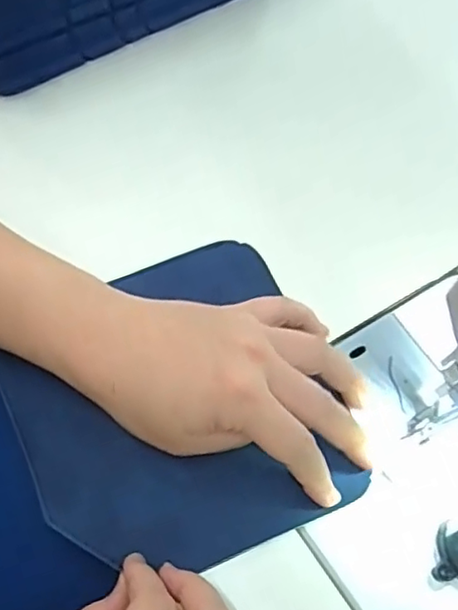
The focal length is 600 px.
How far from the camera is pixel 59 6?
1.232 ft

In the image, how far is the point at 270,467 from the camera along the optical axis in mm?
292

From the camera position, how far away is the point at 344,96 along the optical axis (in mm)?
489

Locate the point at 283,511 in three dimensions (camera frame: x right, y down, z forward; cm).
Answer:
(2.6, 10.3, 28.6)

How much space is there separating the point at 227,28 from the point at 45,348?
28.1 cm

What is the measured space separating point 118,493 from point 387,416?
0.149 m

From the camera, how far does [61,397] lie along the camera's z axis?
281 mm

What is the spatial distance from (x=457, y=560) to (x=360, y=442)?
75 mm

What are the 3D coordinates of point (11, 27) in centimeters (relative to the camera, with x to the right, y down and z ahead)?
(-12.8, -15.2, 37.0)

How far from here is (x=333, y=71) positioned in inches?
18.77

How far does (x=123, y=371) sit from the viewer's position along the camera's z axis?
0.257 meters

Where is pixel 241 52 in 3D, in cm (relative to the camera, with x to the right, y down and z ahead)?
(0.2, -15.7, 44.7)

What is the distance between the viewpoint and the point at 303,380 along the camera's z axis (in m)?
0.280

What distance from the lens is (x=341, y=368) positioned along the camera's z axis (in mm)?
304

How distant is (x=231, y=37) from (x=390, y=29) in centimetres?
11.7

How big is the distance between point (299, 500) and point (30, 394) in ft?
0.467

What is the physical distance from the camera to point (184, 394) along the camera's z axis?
0.255 m
